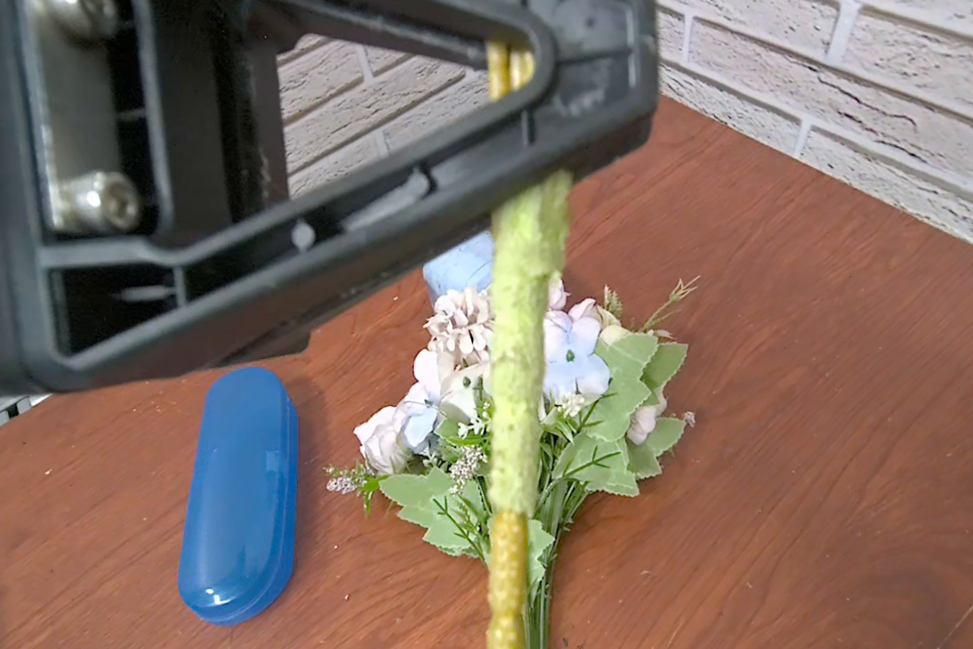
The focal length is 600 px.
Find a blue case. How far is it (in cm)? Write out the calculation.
Position in the image: (242, 509)
Edges: (190, 490), (295, 504)
Span in pixels = √((295 - 190)² + (504 - 490)²) = 106 px
Real span ≈ 6.2 cm
Distance from the camera = focal length × real span / span in pixels = 600 × 6.2 / 106 = 35.1 cm
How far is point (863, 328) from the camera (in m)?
0.415
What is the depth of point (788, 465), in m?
0.363
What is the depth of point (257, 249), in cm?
7.2
